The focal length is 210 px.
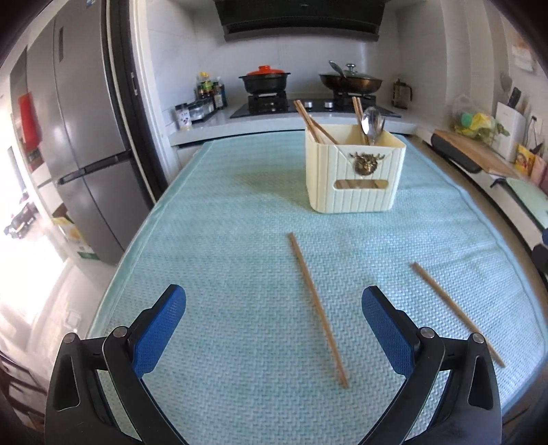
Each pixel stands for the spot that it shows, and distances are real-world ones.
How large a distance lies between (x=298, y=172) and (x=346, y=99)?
649 mm

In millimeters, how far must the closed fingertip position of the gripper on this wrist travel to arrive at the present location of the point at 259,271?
151

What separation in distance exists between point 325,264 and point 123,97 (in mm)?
868

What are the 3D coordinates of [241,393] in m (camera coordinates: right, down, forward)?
(-0.031, 0.163, 0.159)

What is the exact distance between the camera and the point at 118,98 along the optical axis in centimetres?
54.3

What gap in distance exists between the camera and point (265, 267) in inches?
11.14

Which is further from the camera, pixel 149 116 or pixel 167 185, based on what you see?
pixel 167 185

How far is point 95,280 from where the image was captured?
1183mm

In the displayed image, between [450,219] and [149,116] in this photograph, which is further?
[149,116]

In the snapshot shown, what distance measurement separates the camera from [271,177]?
1.540 feet

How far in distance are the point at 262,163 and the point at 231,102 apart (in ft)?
2.903

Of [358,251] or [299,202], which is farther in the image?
[299,202]

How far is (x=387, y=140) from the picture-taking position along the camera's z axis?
32.5 cm

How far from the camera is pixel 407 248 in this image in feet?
0.904

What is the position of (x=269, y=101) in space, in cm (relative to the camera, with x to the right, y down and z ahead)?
(-1.4, -58.3, 86.6)

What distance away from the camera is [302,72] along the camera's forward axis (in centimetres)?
100.3

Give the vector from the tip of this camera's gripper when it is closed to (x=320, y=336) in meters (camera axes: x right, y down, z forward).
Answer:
(0.052, 0.082, 0.070)

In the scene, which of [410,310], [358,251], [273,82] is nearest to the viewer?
[410,310]

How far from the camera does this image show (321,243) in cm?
30.8

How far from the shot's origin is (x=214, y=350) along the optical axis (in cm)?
19.8

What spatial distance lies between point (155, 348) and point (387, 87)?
1532mm

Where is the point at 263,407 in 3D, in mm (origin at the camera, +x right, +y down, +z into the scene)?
(-9, 172, 146)

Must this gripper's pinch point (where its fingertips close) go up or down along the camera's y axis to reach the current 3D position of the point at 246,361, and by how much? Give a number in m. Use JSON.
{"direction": "down", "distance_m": 0.105}

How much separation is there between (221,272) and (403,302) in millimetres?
243

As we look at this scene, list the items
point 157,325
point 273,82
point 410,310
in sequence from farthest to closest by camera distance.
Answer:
point 273,82
point 410,310
point 157,325

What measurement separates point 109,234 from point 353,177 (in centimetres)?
137.7

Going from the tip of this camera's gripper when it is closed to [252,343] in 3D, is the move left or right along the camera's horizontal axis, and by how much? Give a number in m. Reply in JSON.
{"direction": "left", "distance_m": 0.021}
